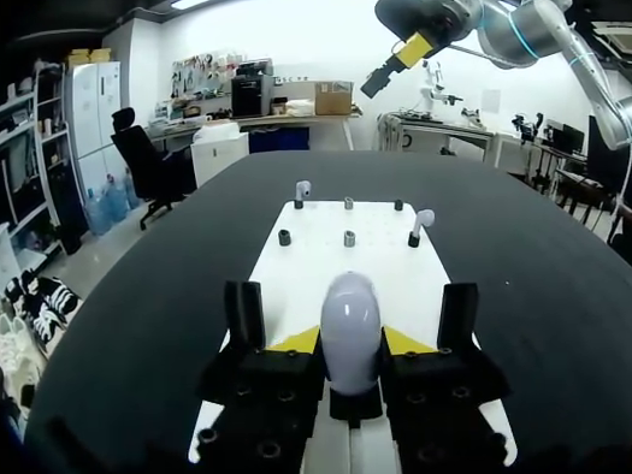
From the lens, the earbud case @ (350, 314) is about 0.091 m away.
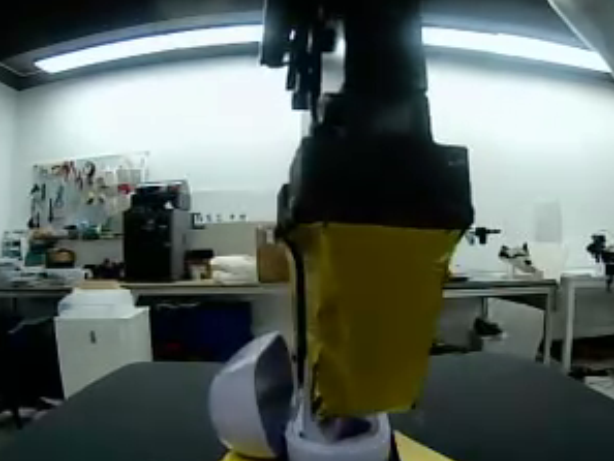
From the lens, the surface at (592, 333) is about 2.970 m away.
